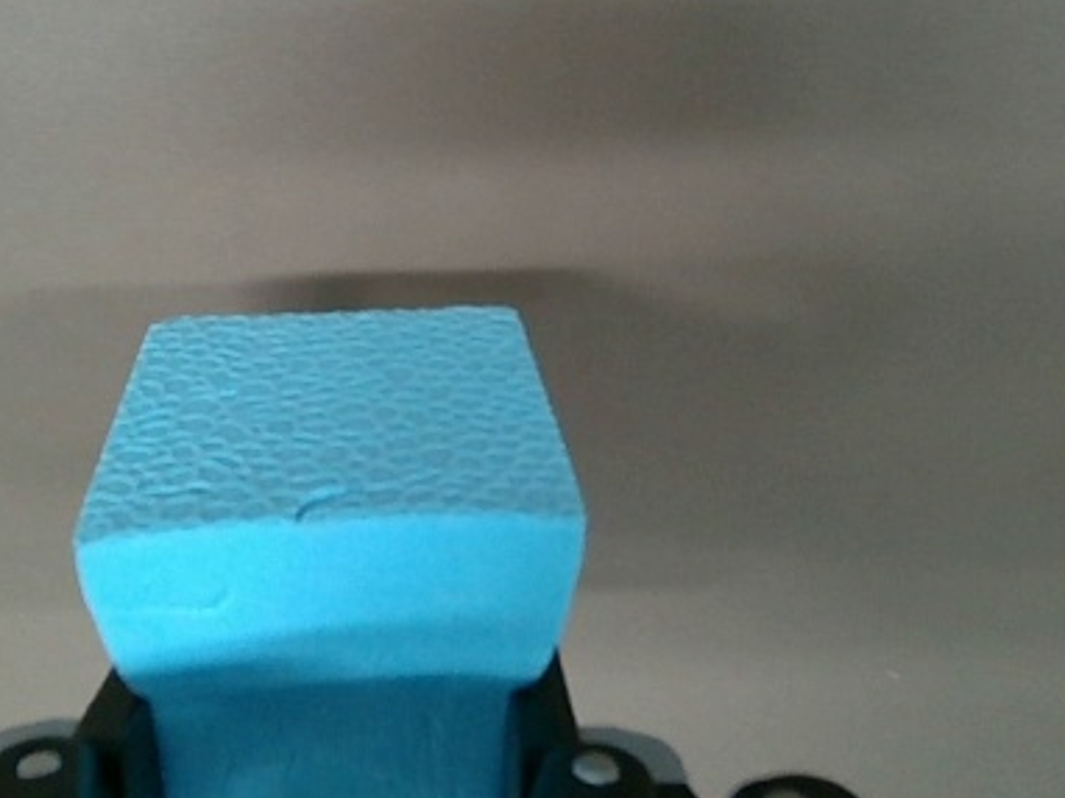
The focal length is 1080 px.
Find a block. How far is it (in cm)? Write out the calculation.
Pixel: (333, 528)
Endpoints: (95, 620), (566, 602)
Span in pixels = √((566 − 95)² + (620 − 602)²) = 471 px
Physical span ≈ 5.5 cm
Depth = focal length × physical span / span in pixels = 1080 × 5.5 / 471 = 12.6 cm
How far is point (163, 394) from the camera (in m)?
0.152
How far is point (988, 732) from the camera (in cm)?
26.0
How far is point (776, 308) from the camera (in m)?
0.220
